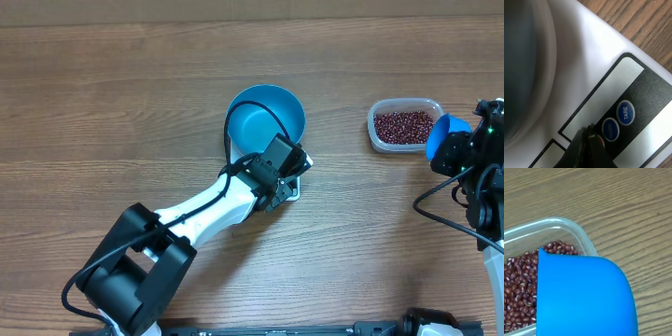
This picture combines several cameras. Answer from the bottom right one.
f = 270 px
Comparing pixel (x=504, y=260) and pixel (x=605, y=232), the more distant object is pixel (x=605, y=232).
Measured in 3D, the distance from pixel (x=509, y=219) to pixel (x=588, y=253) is 6 inches.
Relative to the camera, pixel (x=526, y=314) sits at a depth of 11 inches.
